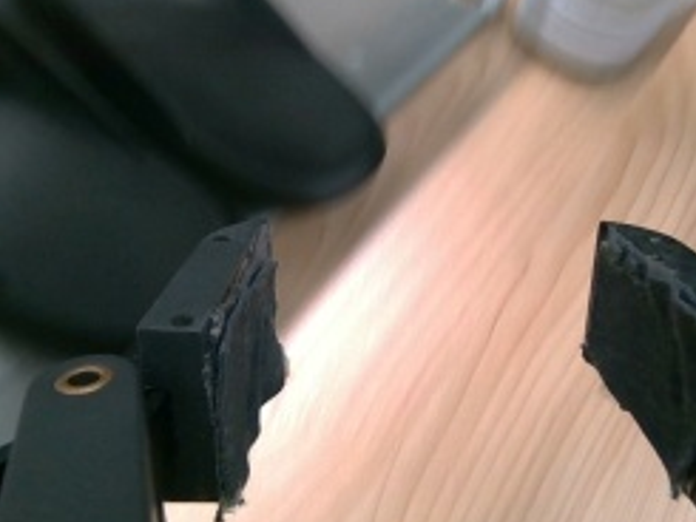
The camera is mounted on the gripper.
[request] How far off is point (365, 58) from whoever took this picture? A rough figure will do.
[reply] It's 0.36 meters away.
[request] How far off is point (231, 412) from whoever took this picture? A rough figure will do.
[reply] It's 0.08 meters away.
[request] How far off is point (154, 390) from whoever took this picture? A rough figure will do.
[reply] It's 0.07 meters away.
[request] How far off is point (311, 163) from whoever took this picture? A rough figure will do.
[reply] It's 0.27 meters away.
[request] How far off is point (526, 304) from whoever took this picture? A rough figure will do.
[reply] It's 0.29 meters away.
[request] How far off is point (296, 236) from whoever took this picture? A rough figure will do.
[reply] It's 0.29 meters away.
